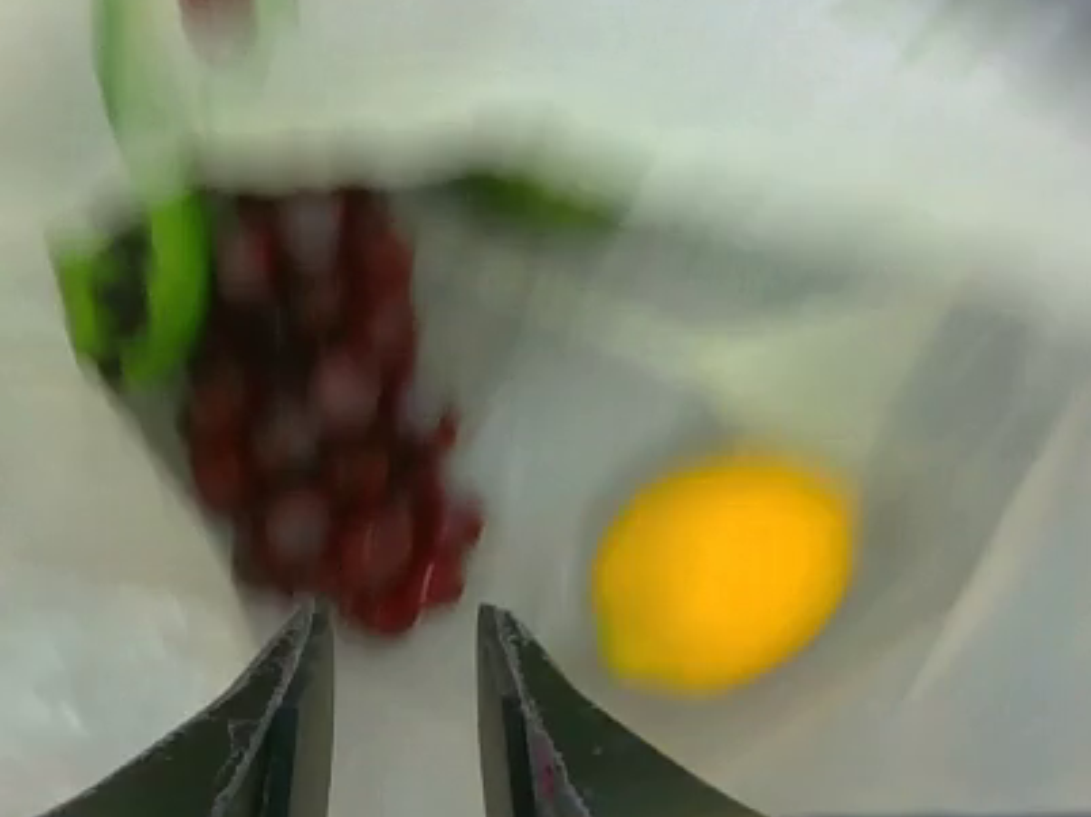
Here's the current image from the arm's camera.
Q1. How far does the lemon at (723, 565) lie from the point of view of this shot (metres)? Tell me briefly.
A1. The lemon at (723, 565) appears at a camera distance of 0.299 m.

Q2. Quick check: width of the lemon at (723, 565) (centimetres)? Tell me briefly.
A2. The lemon at (723, 565) measures 7.6 cm across.

